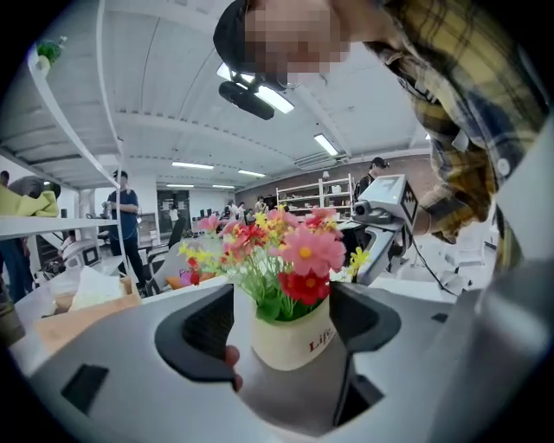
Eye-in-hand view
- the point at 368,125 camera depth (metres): 2.40
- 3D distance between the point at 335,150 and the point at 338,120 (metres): 0.90
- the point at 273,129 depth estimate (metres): 2.79
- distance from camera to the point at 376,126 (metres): 2.41
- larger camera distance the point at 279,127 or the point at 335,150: point at 335,150
